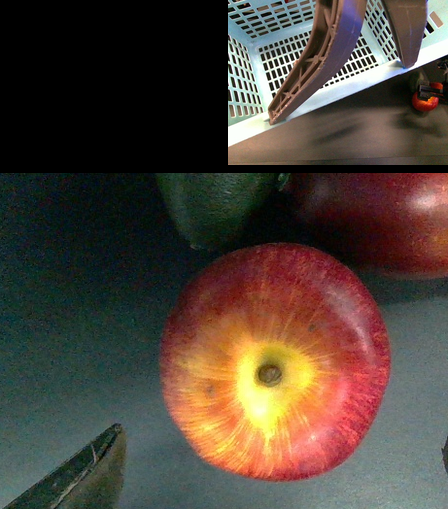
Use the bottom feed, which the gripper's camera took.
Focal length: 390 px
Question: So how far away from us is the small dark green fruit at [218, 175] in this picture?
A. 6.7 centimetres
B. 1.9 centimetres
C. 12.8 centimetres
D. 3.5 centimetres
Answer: C.

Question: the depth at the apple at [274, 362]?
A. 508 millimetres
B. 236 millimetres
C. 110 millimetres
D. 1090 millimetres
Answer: C.

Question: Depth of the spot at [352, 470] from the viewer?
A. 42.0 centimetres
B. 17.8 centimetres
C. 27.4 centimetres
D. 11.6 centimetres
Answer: B.

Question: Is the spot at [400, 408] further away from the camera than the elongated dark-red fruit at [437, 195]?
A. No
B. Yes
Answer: B.

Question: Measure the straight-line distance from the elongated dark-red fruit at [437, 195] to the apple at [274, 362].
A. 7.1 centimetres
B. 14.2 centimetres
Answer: A.

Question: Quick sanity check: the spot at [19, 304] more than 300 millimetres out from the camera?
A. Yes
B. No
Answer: B.

